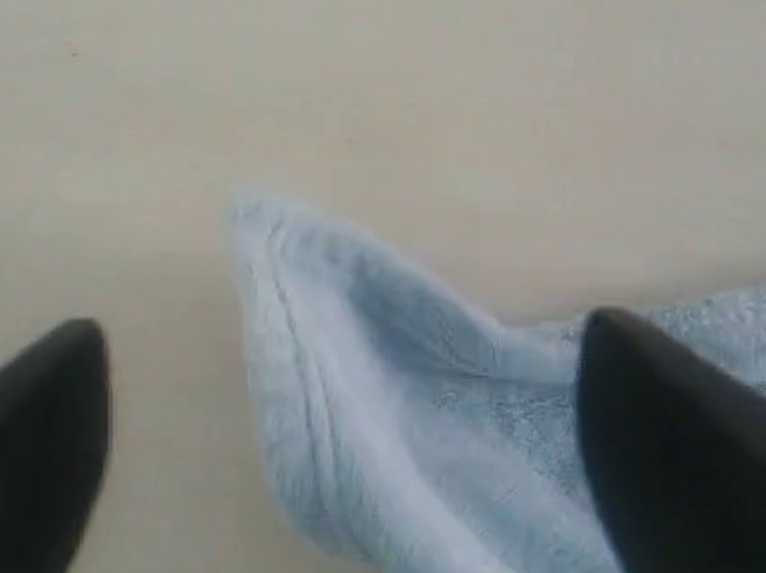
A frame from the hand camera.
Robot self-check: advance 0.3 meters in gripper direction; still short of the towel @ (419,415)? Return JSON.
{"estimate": false}
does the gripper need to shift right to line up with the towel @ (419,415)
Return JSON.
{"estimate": true}
